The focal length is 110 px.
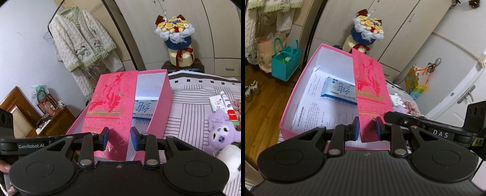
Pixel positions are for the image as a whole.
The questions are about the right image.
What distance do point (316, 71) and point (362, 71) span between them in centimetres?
24.3

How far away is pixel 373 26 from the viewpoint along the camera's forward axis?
0.695m

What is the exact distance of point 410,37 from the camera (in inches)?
39.74

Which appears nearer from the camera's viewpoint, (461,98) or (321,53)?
(321,53)

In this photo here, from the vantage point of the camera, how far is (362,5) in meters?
0.742

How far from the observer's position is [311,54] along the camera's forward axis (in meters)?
1.004

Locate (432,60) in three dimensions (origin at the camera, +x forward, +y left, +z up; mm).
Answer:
(939, -650, 321)

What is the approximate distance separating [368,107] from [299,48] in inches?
49.23

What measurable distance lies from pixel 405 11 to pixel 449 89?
0.791 meters

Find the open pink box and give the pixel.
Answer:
[290,114]

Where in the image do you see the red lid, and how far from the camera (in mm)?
[371, 93], 194 mm

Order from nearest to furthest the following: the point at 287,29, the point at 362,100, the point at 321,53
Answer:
the point at 362,100, the point at 321,53, the point at 287,29

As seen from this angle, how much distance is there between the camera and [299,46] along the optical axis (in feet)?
3.323

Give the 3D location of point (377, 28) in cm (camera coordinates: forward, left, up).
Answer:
(71.2, -7.6, 46.2)

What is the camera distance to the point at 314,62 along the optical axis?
1.070 ft

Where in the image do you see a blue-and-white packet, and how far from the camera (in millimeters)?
[339,91], 348 millimeters

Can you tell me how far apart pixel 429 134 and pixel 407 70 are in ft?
4.272

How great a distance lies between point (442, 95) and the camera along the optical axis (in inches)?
29.13

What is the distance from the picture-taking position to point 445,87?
733mm

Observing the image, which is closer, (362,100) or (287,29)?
(362,100)
